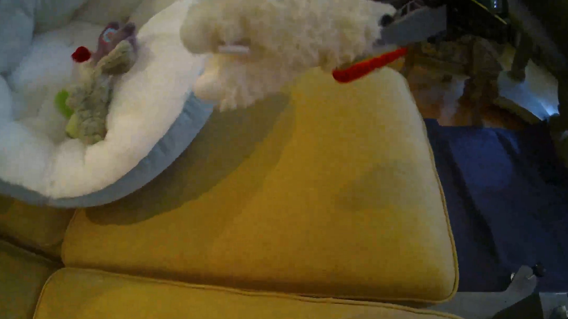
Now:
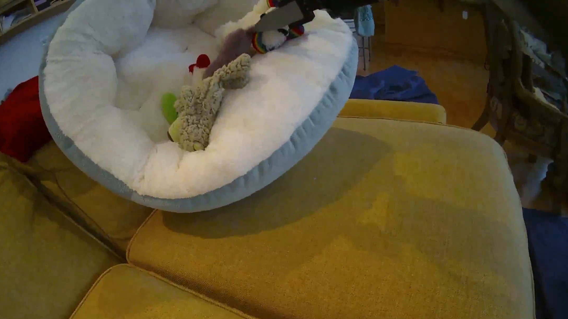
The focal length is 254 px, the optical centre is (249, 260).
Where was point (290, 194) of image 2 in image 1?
[202, 162]
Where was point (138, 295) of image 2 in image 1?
[83, 294]
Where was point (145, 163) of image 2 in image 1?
[51, 167]
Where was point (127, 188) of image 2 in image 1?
[41, 196]
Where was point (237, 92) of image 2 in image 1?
[123, 77]
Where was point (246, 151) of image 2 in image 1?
[143, 133]
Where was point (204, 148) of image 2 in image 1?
[103, 138]
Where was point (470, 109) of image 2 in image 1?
hidden
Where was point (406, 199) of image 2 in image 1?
[307, 144]
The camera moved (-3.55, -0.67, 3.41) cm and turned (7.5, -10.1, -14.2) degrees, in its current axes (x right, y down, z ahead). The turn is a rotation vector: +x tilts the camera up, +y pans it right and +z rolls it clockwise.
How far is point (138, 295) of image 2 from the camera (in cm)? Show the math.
In image 1: (83, 294)
Lens distortion: too large to triangulate
Depth by eye ≈ 37.8 cm
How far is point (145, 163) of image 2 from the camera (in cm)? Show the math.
In image 1: (51, 167)
Lens distortion: too large to triangulate
Depth by eye ≈ 33.8 cm
